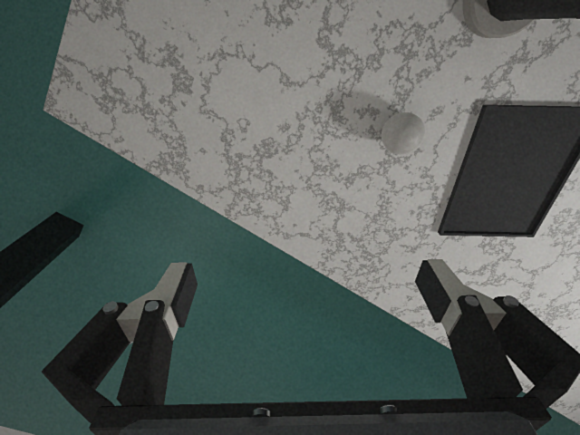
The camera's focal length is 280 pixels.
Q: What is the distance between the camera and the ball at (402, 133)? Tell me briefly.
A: Estimated at 0.36 meters.
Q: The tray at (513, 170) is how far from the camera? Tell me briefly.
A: About 0.44 meters.
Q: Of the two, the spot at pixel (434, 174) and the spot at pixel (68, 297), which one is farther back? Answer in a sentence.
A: My answer is the spot at pixel (68, 297).
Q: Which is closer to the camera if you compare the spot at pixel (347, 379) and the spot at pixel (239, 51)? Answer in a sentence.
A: The closer one is the spot at pixel (239, 51).
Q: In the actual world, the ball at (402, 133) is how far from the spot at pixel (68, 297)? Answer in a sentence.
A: That's roughly 2.31 meters.
